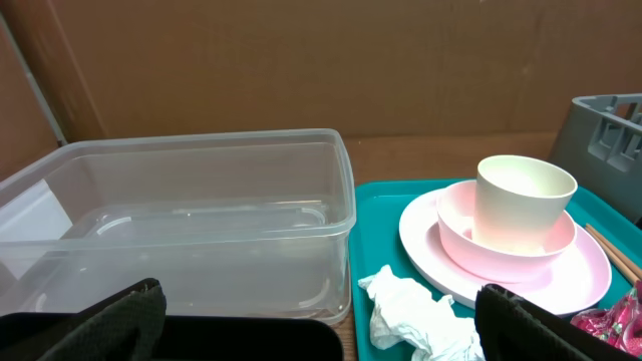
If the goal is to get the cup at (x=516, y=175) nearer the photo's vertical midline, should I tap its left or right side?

right

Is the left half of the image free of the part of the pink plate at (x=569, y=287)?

yes

